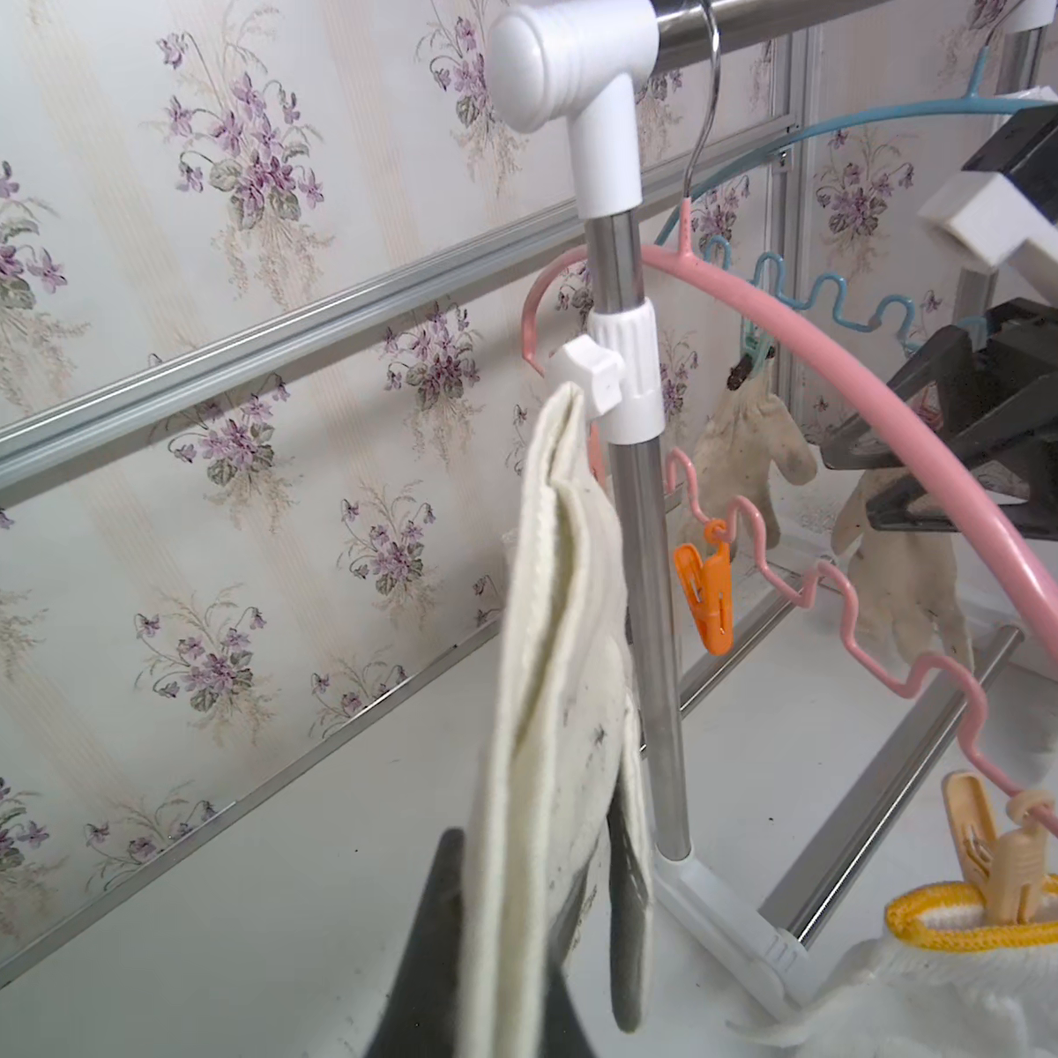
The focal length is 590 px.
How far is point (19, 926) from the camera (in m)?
0.545
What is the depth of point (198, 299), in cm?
48.8
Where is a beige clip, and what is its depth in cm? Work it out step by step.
Location: (1000, 861)
Endpoints: (954, 845), (1045, 855)
Span in the image = sqrt((1045 - 954)^2 + (855 - 845)^2) = 92 px
True span ≈ 3.1 cm
Depth = focal length * true span / span in the image = 590 * 3.1 / 92 = 19.9 cm
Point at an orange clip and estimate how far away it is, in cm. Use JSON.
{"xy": [706, 575], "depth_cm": 30.3}
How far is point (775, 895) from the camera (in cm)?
43.0
